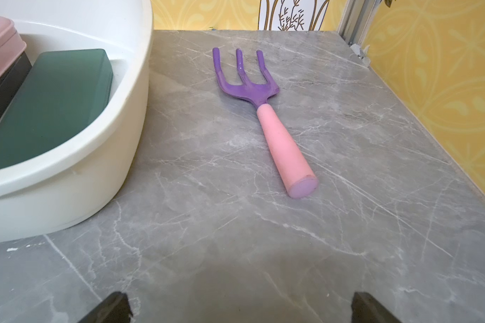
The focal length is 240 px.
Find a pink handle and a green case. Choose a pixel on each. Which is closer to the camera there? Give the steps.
Pink handle: at (298, 177), depth ≈ 19.1 cm
Green case: at (60, 99), depth ≈ 21.7 cm
Compare the depths: 19.1 < 21.7
Closer: pink handle
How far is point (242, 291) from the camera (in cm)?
15.9
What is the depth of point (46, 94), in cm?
22.0
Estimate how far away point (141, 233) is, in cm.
17.7
